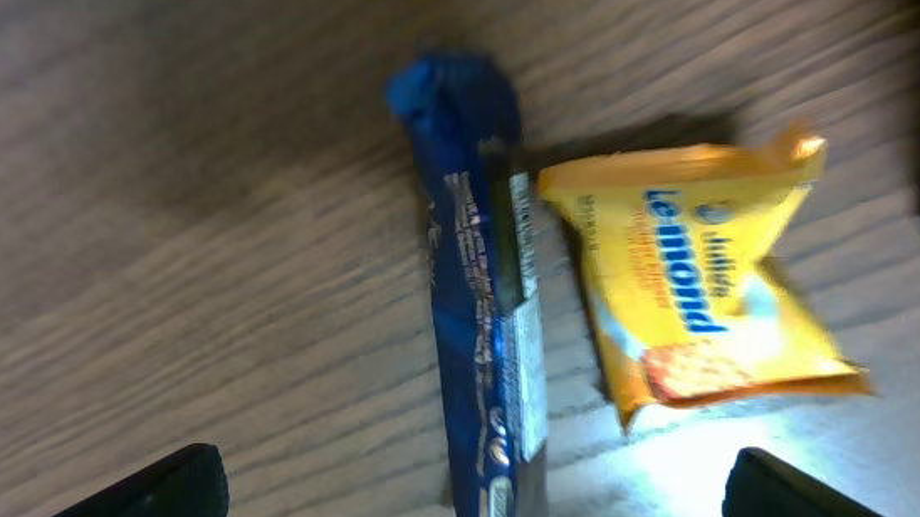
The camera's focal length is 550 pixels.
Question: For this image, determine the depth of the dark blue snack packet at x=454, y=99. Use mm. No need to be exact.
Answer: 124 mm

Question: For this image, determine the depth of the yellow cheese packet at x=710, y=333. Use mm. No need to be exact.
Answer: 131 mm

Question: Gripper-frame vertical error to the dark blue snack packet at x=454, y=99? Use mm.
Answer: up by 55 mm

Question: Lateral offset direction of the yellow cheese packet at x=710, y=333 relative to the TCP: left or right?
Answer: right

